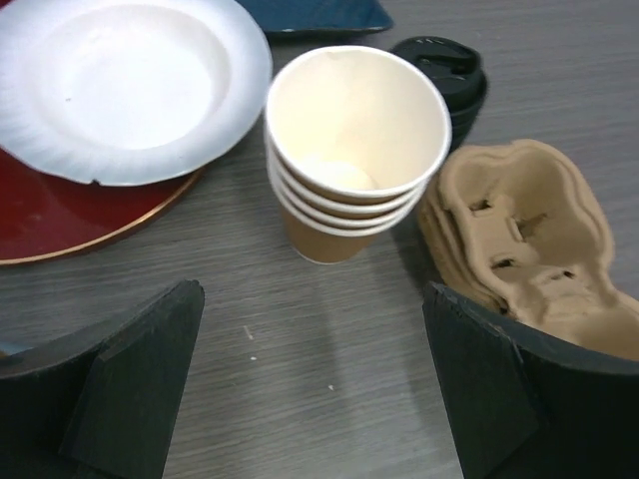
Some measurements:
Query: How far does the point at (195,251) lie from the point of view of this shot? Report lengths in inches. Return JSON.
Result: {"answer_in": 11.3}
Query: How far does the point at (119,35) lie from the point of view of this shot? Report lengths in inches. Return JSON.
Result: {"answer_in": 12.9}
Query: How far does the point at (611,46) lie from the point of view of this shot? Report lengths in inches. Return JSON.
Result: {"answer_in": 17.2}
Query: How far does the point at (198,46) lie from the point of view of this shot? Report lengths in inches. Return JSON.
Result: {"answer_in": 13.0}
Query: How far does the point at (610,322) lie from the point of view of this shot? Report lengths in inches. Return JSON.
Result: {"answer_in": 9.5}
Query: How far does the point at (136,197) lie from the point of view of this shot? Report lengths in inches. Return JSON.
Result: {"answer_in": 11.1}
